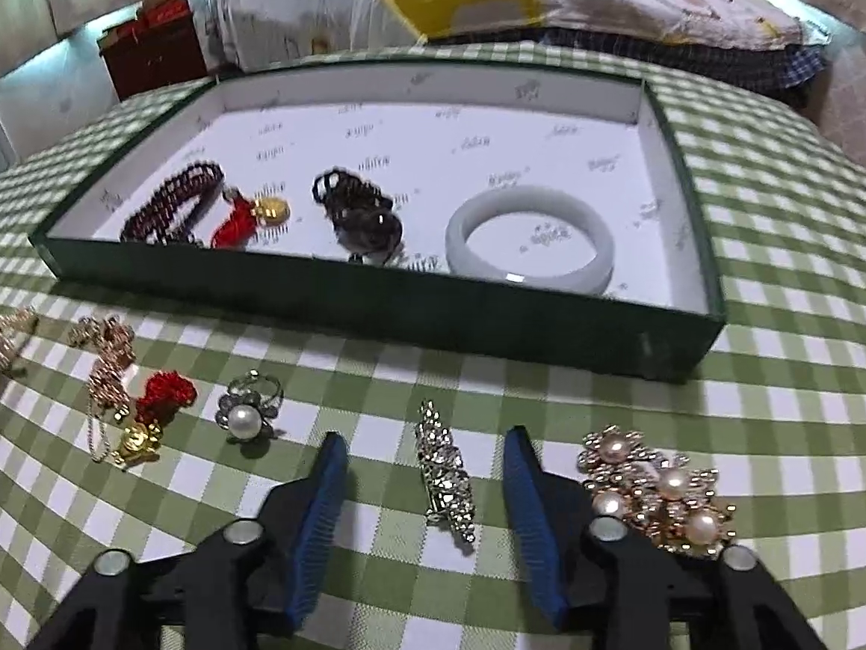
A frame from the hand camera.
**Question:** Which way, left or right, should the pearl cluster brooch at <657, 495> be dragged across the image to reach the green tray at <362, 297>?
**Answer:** left

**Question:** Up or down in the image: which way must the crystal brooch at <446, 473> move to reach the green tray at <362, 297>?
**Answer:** up

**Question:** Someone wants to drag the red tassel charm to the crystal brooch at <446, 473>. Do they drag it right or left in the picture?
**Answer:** right

